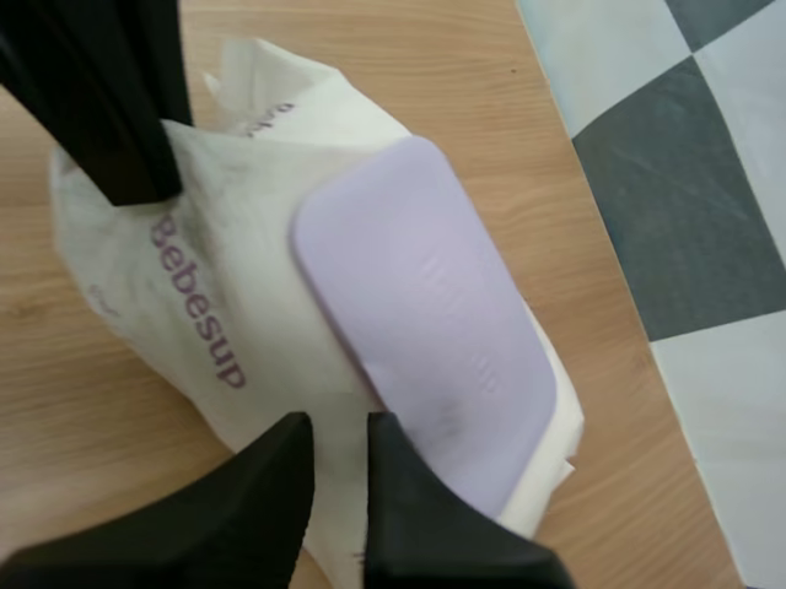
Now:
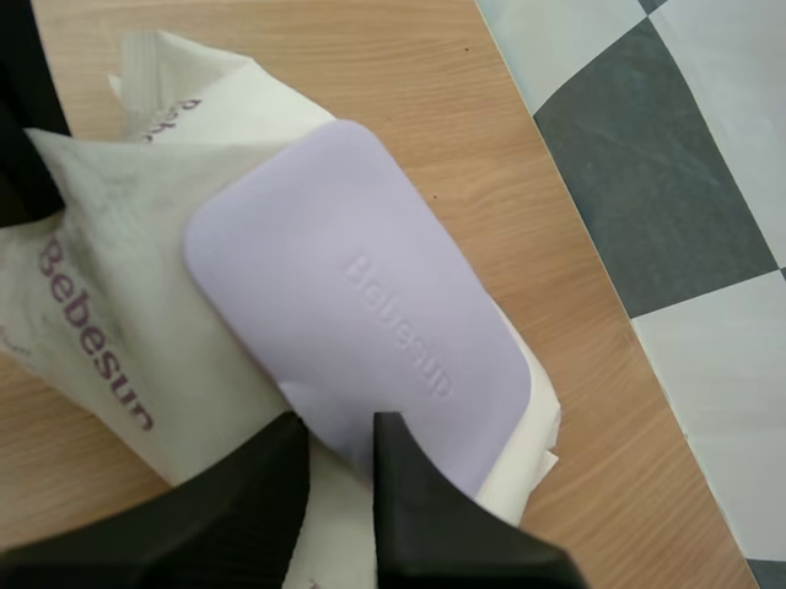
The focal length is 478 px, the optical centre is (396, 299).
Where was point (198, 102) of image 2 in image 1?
[291, 106]
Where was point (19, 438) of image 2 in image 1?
[87, 395]
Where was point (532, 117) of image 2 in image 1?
[571, 140]
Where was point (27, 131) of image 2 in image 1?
[162, 121]
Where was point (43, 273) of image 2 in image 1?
[155, 244]
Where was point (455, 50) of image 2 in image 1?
[502, 71]
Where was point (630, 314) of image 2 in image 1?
[650, 338]
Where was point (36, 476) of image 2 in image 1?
[99, 431]
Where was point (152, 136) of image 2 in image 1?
[253, 133]
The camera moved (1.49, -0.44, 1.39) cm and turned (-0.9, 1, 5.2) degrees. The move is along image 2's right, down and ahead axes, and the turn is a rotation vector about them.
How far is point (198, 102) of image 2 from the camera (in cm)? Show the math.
Same point in image 1: (291, 106)
Lens distortion: small
Without the rotation = (291, 106) rotated by (0.9, -1, -5.2) degrees = (264, 107)
Shift in x = 264 − 198 = 66 px
Pixels from centre = 264 − 396 = -132 px
Depth = (focal length × move right − pixels from centre × move ahead) / shift = (478 × 1.49 − (-132) × 1.39) / 66 = (712.22 − (-183.48)) / 66 = 895.7 / 66 = 13.6 cm
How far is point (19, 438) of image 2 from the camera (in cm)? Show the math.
Same point in image 1: (87, 395)
Lens distortion: small
Without the rotation = (87, 395) rotated by (0.9, -1, -5.2) degrees = (86, 416)
Shift in x = 86 − 19 = 67 px
Pixels from centre = 86 − 396 = -310 px
Depth = (focal length × move right − pixels from centre × move ahead) / shift = (478 × 1.49 − (-310) × 1.39) / 67 = (712.22 − (-430.9)) / 67 = 1143.12 / 67 = 17.1 cm
